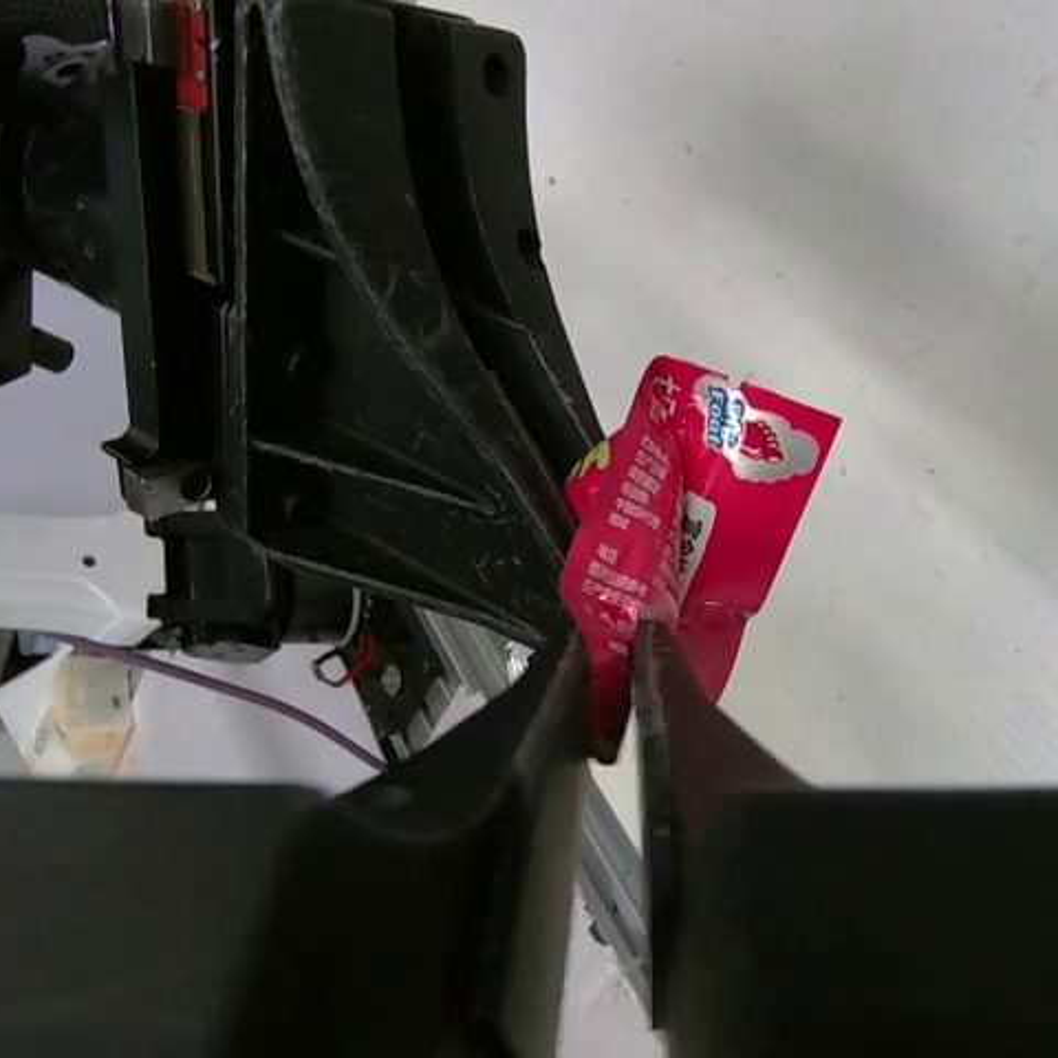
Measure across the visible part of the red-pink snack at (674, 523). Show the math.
True size ~ 6.1 cm
Opposite edges: (593, 710), (734, 387)
Size in pixels = sqrt((734 - 593)**2 + (710 - 387)**2) = 352 px
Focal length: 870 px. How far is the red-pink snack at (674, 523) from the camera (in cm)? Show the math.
Depth = focal length * true size / size in pixels = 870 * 6.1 / 352 = 15.1 cm
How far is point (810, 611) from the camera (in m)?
0.352
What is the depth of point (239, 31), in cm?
13.1
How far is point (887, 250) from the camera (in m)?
0.339
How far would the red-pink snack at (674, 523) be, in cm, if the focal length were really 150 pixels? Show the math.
Depth = focal length * true size / size in pixels = 150 * 6.1 / 352 = 2.6 cm
